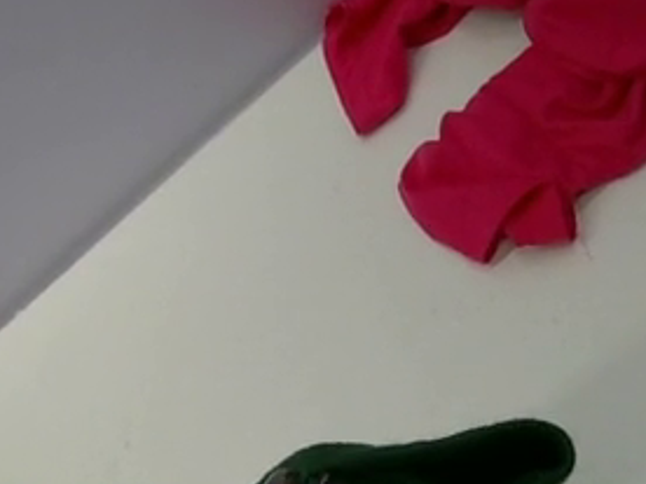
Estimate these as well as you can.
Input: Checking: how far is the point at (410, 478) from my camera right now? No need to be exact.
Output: 18 cm
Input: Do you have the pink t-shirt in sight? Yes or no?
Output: yes
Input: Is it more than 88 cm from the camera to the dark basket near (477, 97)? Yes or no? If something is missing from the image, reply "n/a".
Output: n/a
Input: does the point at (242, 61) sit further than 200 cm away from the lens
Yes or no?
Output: no
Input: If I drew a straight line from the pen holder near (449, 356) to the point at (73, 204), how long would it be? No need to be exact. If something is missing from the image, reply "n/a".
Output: n/a
